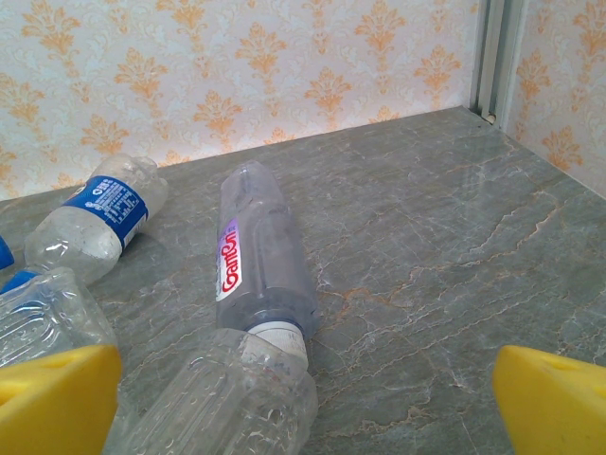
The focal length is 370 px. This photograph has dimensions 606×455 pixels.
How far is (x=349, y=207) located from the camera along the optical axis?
0.319 metres

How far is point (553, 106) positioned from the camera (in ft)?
1.291

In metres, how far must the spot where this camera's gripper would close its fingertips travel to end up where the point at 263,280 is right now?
0.095

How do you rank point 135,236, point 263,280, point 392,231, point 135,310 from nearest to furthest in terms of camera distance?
point 263,280 → point 135,310 → point 392,231 → point 135,236

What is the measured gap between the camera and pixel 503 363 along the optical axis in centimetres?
9.0

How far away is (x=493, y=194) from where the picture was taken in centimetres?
30.1

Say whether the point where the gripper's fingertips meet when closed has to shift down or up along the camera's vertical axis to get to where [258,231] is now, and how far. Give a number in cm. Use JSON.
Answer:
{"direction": "up", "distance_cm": 3.1}

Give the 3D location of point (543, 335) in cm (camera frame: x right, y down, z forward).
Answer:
(12.7, 5.9, 19.6)

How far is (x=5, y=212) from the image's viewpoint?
16.24 inches

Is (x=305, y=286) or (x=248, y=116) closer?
(x=305, y=286)

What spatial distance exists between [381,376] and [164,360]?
128 millimetres

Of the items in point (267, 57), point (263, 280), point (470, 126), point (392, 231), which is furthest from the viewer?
point (267, 57)

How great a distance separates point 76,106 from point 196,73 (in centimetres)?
14.8

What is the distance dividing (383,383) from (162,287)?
0.172m

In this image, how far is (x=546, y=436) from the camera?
0.074 m

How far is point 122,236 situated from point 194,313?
97 millimetres

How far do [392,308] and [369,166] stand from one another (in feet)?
0.595

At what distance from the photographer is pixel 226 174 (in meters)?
0.402

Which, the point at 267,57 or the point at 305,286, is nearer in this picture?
the point at 305,286

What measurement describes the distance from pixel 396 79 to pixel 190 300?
37.5 cm

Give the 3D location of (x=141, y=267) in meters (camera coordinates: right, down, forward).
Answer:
(-0.133, 0.035, 0.296)

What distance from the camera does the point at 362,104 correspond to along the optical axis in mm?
483

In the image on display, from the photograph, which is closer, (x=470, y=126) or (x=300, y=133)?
(x=470, y=126)

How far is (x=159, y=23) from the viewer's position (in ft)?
1.313

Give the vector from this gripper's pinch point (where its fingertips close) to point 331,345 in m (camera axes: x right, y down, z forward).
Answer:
(0.014, 0.034, 0.118)

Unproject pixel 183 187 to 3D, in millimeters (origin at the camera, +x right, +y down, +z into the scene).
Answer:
(-132, -40, 395)

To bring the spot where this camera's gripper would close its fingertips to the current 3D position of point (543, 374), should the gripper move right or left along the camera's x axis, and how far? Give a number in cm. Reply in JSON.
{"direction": "right", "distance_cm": 4.8}
